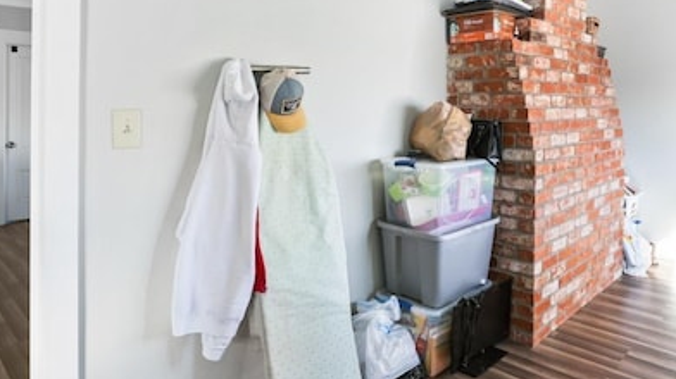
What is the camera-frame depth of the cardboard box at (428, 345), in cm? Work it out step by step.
Edge pixels: (428, 307), (428, 377)
Real size across the line of sight: about 34.0 cm
Size in the image = 377 - 307 = 70 px
Focal length: about 500 px
Depth = focal length * real size / size in the image = 500 * 34.0 / 70 = 242.9 cm
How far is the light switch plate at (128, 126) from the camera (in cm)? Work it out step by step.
Edge pixels: (126, 108), (126, 148)
Real size across the line of sight: about 13.9 cm
Size in the image = 148 - 108 = 40 px
Depth = focal length * real size / size in the image = 500 * 13.9 / 40 = 173.8 cm
